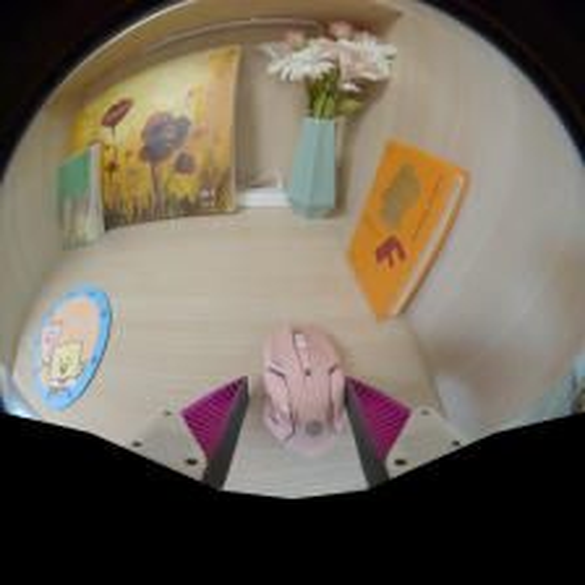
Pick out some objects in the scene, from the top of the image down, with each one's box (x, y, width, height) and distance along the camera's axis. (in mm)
teal vase: [287, 118, 50, 101]; 375 mm
orange book: [347, 141, 123, 180]; 182 mm
white power strip: [235, 188, 55, 21]; 449 mm

